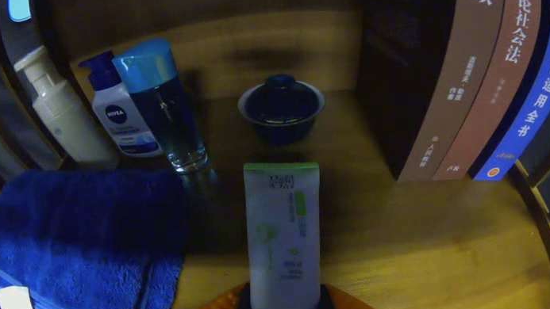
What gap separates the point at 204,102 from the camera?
325 millimetres

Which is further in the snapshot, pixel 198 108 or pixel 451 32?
pixel 198 108

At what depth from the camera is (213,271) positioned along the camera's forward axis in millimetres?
167

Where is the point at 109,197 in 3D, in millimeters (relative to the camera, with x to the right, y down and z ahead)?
(-111, 29, 146)

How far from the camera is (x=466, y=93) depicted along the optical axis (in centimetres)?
13.3

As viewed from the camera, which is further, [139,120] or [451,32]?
[139,120]

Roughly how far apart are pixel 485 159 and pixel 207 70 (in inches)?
12.52

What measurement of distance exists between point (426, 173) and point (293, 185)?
0.147m

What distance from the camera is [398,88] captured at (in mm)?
187

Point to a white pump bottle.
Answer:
[63,112]

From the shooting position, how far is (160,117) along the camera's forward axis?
7.29 inches

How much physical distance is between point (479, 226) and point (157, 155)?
1.057ft

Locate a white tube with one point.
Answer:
(282, 246)

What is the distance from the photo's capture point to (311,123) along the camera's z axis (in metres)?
0.220

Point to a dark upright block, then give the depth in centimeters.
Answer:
(404, 33), 15.6 centimeters

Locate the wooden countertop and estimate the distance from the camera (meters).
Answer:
(448, 263), 0.148 meters

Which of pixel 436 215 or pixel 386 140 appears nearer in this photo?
pixel 436 215

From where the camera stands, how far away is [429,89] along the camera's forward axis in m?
0.139

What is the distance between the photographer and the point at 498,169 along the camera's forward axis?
181 millimetres

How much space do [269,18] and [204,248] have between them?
0.267 m

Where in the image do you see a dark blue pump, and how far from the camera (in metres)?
(120, 112), 0.206 metres

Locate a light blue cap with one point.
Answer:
(147, 66)

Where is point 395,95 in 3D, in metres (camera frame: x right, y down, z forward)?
(0.098, -0.059, 0.195)
